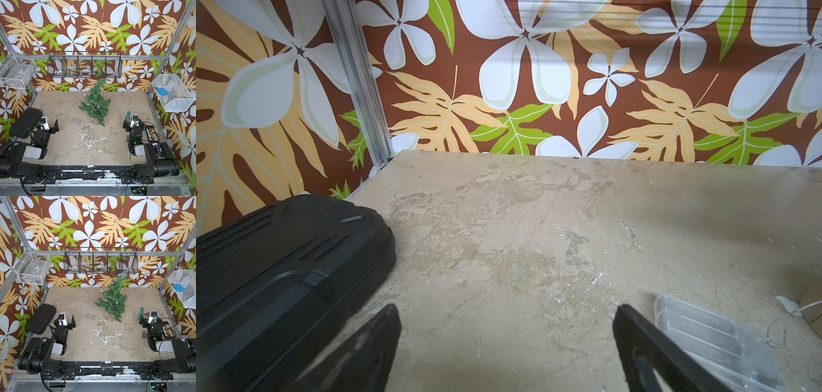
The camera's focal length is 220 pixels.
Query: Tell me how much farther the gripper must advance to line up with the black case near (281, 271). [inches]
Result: ~2.4 in
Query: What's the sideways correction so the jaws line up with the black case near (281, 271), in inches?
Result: Left by 6.8 in
